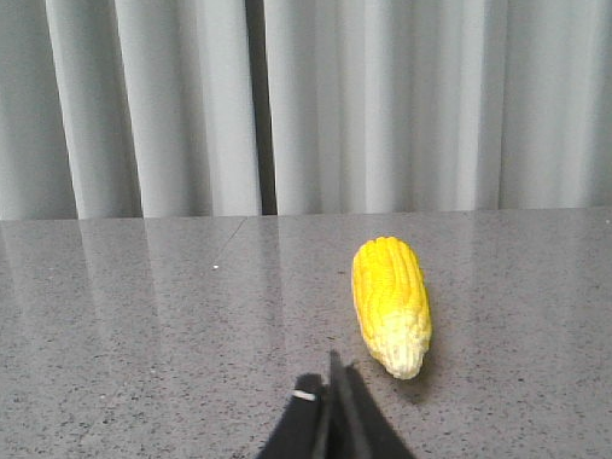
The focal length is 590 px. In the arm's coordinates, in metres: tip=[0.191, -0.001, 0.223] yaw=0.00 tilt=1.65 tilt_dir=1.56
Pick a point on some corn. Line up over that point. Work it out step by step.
Corn: pixel (391, 302)
Going straight down, the gripper lands: below the image
Gap right in the image: about 0.032 m
Gap up in the image: about 0.233 m
Image right, in the arm's axes = (cos(yaw), sin(yaw)) = (cos(0.00), sin(0.00)) = (1.000, 0.000)
Image up, in the arm's axes = (-sin(yaw), cos(yaw)) = (0.000, 1.000)
Move = gap right * image right + gap up * image up = 0.032 * (1.000, 0.000) + 0.233 * (0.000, 1.000) = (0.032, 0.233) m
New position = tip + move = (0.191, -0.001) + (0.032, 0.233) = (0.223, 0.232) m
Length of the move = sqrt(0.032^2 + 0.233^2) = 0.235 m
Lined up already (within 0.02 m)? 0.235 >= 0.02, so no
